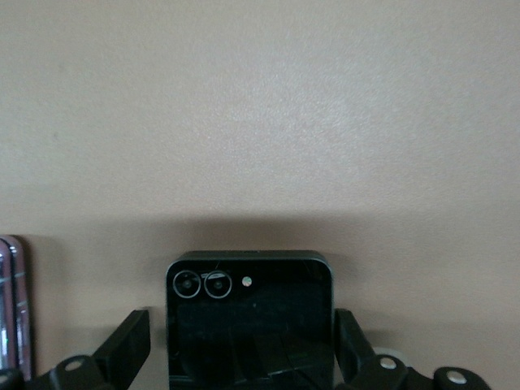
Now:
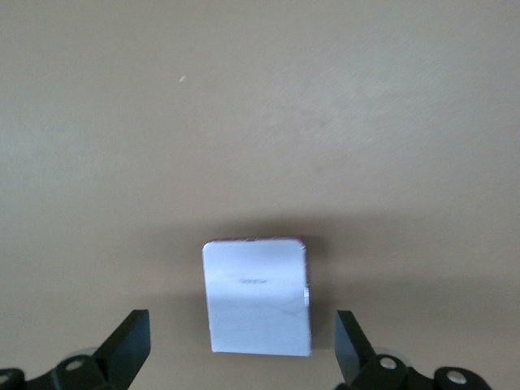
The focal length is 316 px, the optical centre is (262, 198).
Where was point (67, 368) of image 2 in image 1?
on the gripper
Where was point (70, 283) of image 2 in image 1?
out of view
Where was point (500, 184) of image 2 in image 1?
[304, 173]
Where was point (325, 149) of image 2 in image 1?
[65, 107]
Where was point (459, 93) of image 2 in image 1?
[253, 36]
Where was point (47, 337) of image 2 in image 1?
out of view
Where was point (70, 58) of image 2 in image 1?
out of view
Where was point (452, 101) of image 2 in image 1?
[244, 47]
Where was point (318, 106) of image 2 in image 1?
[56, 41]
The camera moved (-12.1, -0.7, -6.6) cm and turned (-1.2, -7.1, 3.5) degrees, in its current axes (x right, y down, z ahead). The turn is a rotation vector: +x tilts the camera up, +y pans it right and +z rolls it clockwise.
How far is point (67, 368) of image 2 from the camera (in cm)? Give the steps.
In image 1: it moves with the camera, so can't triangulate
Estimated depth ≈ 10.2 cm
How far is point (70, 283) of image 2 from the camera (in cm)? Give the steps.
In image 1: out of view, so can't triangulate
Estimated depth ≈ 26.6 cm
